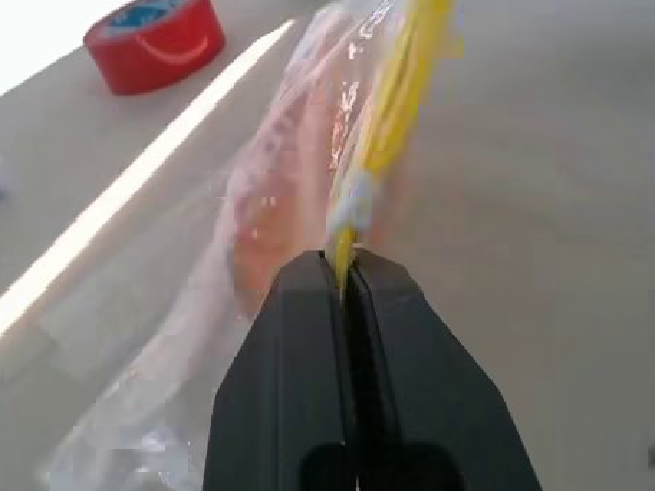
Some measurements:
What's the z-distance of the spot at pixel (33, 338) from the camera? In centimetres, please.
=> 25.7 centimetres.
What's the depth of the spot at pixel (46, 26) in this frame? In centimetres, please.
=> Looks like 72.4 centimetres.
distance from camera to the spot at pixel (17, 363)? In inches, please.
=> Looks like 9.7 inches.
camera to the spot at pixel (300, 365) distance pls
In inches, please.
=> 2.6 inches.
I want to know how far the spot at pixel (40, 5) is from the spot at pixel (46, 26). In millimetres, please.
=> Somewhere around 28 millimetres.
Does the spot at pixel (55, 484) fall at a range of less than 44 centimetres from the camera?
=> yes
